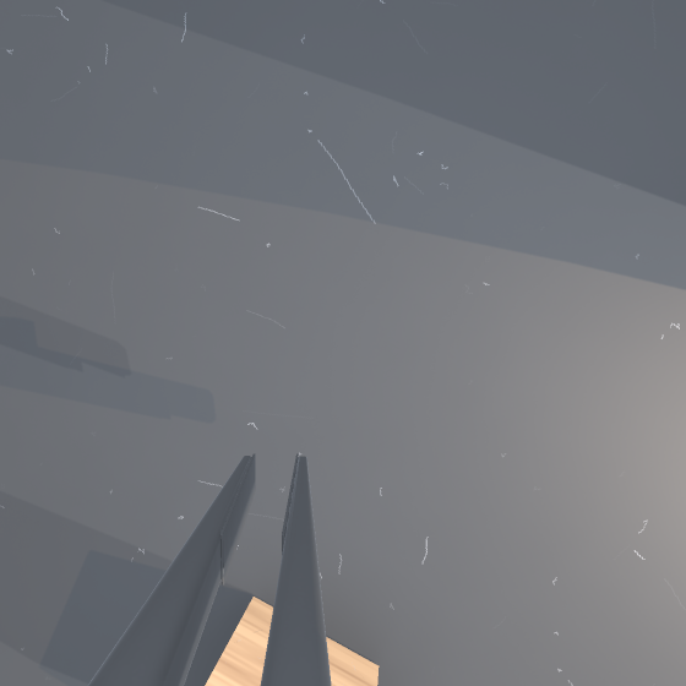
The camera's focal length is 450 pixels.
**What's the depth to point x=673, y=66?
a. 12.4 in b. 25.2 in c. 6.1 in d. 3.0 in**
c. 6.1 in

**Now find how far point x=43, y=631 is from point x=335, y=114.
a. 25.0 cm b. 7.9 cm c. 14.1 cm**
a. 25.0 cm

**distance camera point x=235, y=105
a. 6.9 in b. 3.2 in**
a. 6.9 in

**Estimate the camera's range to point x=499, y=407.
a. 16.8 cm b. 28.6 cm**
a. 16.8 cm

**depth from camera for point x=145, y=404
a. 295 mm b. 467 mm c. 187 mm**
c. 187 mm

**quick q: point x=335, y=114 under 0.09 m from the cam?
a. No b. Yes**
a. No

